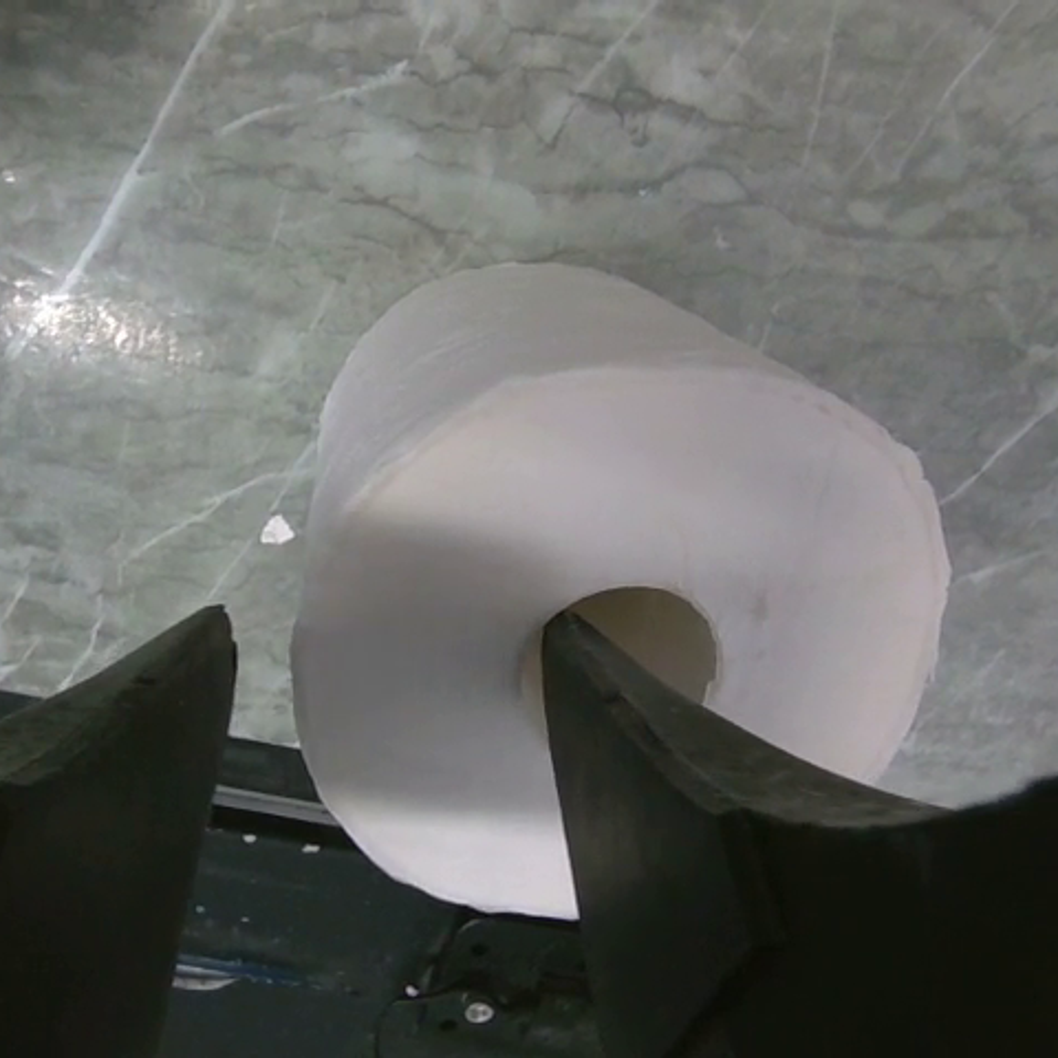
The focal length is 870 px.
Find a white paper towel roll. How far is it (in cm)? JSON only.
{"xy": [543, 439], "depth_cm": 12.6}
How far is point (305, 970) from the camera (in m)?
0.307
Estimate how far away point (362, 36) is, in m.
0.192
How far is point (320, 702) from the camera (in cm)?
14.2
